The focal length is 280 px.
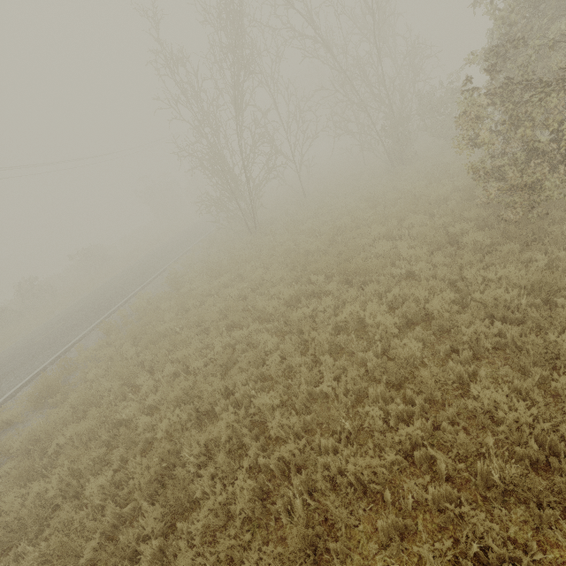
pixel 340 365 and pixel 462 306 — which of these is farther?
pixel 462 306

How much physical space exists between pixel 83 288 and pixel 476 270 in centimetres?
2713

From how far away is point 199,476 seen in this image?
4887 millimetres

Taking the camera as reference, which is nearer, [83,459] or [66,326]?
[83,459]

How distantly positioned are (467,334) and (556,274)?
6.48ft

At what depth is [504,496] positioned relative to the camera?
3.17m

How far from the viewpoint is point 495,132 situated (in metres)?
7.12

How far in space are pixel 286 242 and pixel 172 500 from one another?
1045 centimetres

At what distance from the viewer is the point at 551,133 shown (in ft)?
19.6

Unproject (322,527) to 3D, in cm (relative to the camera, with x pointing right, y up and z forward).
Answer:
(50, -309, 357)

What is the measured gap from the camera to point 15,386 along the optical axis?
10.6m

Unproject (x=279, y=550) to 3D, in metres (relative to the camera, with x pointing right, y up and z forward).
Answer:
(-0.04, -2.95, 3.12)

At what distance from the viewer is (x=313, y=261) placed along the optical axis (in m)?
10.4

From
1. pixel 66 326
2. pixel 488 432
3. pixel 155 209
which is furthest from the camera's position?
pixel 155 209

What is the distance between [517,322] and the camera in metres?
5.09

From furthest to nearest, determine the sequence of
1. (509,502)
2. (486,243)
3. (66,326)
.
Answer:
(66,326), (486,243), (509,502)

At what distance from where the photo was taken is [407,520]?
120 inches

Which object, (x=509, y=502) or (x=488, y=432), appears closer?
(x=509, y=502)

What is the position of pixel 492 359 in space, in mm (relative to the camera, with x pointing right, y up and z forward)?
(3461, -1266, 4684)

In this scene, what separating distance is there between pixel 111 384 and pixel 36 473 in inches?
92.8

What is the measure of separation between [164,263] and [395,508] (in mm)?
19181

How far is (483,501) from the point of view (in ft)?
10.6

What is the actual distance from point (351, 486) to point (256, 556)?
1.38 m
